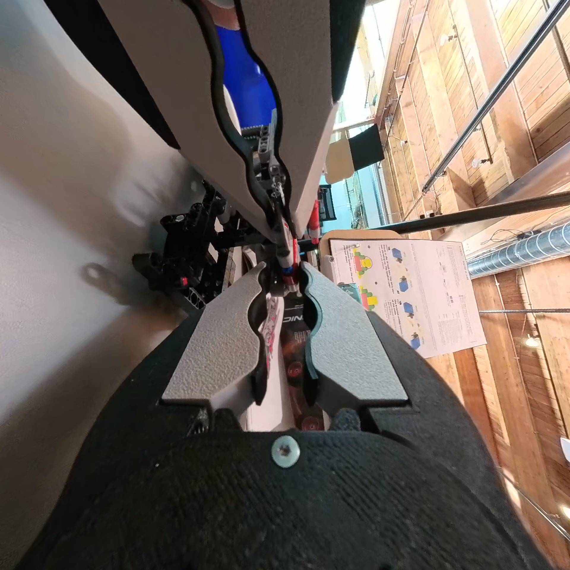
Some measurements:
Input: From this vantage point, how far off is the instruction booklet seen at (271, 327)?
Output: Looks like 323 millimeters.
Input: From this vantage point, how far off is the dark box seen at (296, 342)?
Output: Looks like 386 millimeters.
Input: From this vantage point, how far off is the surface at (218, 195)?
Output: Looks like 149 millimeters.
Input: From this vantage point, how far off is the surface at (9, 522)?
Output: Looks like 62 millimeters.
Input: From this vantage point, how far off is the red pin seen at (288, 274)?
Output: Looks like 128 millimeters.
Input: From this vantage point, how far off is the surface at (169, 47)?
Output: Looks like 72 millimeters.
